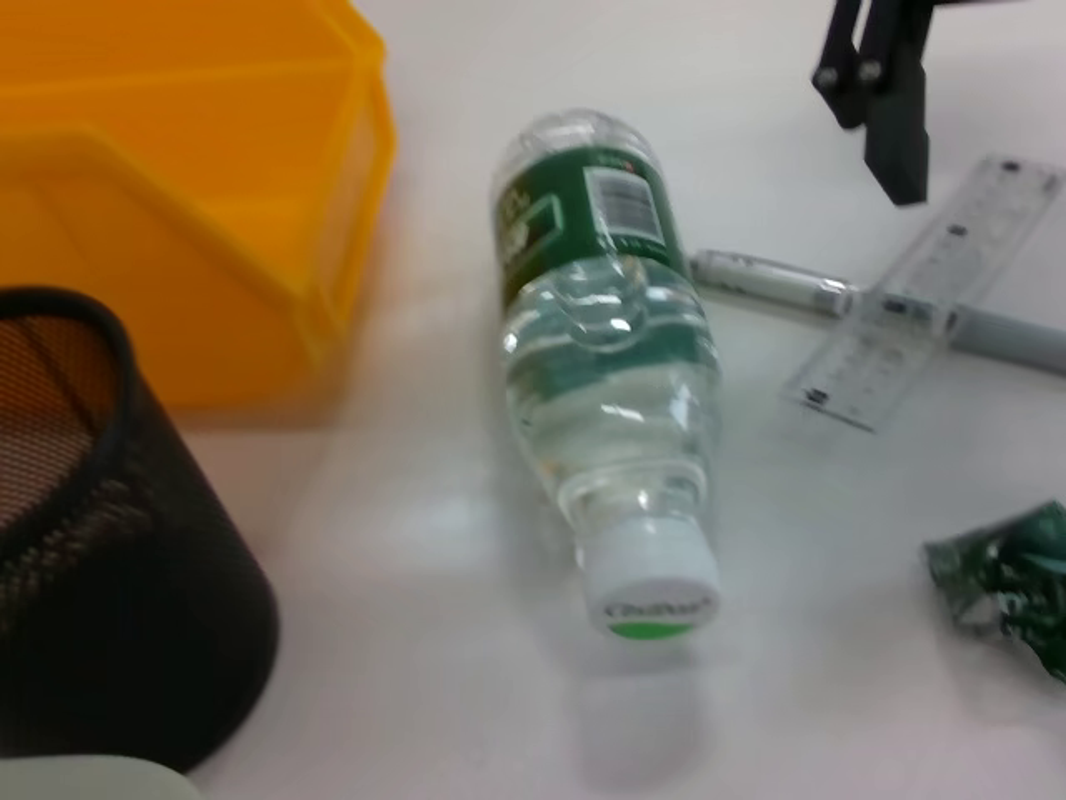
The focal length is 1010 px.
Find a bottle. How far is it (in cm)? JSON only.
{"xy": [608, 345], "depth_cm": 26.7}
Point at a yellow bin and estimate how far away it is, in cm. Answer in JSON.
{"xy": [197, 145], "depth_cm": 39.9}
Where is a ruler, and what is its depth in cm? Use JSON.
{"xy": [905, 320], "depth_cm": 31.7}
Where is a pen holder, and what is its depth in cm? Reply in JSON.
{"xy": [139, 615], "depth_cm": 22.4}
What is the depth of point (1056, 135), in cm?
38.0
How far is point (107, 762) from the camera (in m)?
0.206
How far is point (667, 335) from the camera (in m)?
0.270
